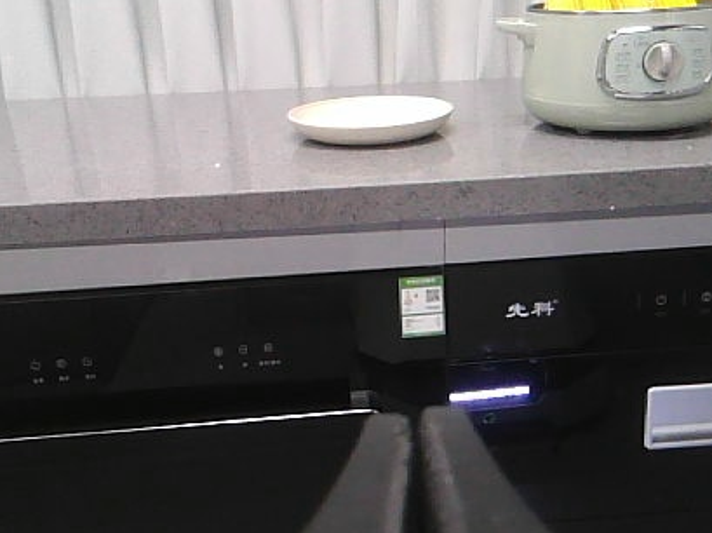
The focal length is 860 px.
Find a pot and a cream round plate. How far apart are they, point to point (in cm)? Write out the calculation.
Pot: at (653, 67), depth ≈ 89.6 cm
Cream round plate: at (387, 128), depth ≈ 94.5 cm
Difference in the image plane ≈ 28.2 cm
Depth difference = 94.5 - 89.6 = 4.9 cm
Distance = √(difference in the image plane² + depth difference²) = √(28.2² + 4.9²) = 28.6 cm
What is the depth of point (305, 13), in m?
1.40
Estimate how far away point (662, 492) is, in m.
0.98
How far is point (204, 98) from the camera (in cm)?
135.5
